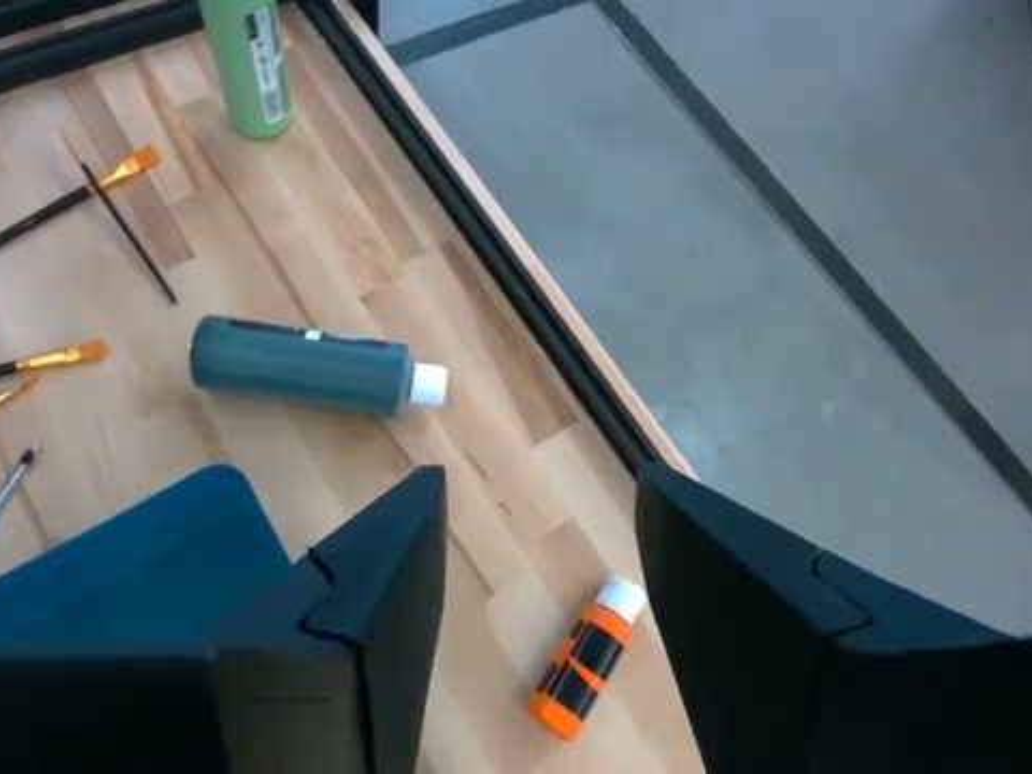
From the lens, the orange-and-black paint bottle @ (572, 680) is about 16.2 inches away.
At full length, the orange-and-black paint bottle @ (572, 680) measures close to 3.8 inches.
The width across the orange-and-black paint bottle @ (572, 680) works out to 1.3 inches.
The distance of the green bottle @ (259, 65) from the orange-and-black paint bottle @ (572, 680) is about 18.2 inches.
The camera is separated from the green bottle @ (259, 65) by 19.6 inches.
